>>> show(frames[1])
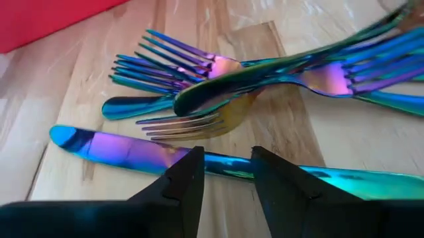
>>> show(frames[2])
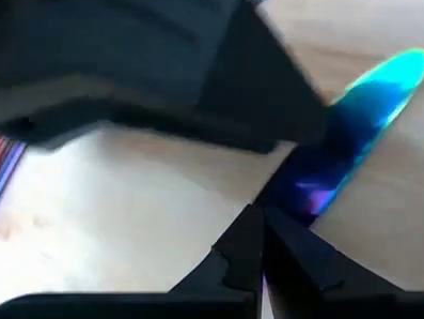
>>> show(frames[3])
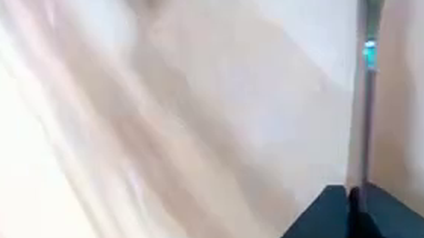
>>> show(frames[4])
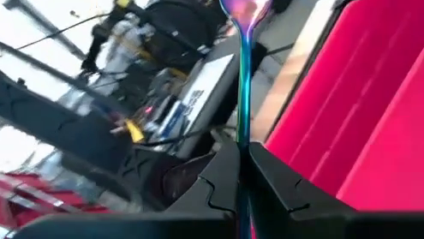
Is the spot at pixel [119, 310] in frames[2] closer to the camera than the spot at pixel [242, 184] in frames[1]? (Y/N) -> Y
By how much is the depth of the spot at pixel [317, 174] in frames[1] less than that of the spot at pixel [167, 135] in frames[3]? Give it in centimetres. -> 5.2 centimeters
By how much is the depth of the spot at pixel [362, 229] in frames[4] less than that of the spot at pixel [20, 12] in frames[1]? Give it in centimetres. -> 17.3 centimeters
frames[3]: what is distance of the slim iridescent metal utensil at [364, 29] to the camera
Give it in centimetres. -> 10.8 centimeters
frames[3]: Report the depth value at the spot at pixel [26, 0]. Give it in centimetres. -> 19.0 centimeters
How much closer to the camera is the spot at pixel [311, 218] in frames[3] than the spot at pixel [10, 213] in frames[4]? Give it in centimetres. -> 178.7 centimeters
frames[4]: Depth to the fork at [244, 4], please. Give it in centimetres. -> 10.3 centimeters
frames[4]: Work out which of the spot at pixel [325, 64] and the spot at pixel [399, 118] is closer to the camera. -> the spot at pixel [399, 118]
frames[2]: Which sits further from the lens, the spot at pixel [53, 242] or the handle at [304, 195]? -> the spot at pixel [53, 242]
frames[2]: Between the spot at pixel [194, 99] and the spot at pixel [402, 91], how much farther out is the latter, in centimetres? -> 2.0 centimeters
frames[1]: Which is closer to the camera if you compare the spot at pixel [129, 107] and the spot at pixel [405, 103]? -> the spot at pixel [405, 103]
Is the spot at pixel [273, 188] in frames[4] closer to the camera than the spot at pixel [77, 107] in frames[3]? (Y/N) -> Y
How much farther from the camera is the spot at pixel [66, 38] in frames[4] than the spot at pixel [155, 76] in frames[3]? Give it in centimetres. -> 293.9 centimeters
